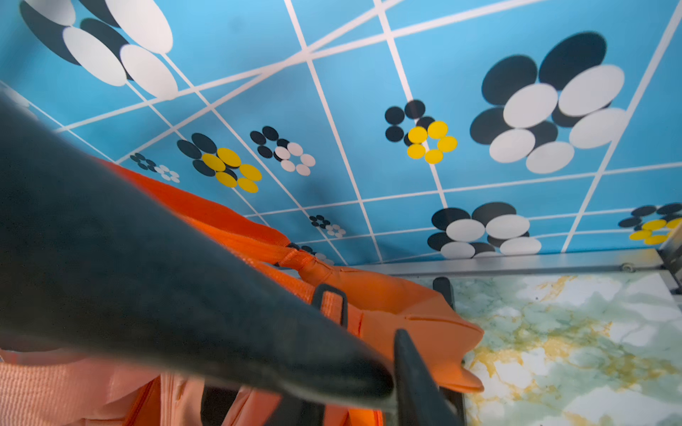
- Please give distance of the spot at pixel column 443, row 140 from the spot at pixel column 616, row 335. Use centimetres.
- That's roughly 29.1 centimetres.
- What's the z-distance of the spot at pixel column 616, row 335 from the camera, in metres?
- Roughly 0.274 metres.
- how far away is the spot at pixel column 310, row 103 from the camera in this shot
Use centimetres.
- I'd say 25.7 centimetres.
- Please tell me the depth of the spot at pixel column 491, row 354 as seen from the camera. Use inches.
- Approximately 12.2 inches.
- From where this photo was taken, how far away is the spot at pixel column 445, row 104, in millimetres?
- Roughly 233 millimetres.
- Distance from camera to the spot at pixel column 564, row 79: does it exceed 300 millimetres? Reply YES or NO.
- NO.
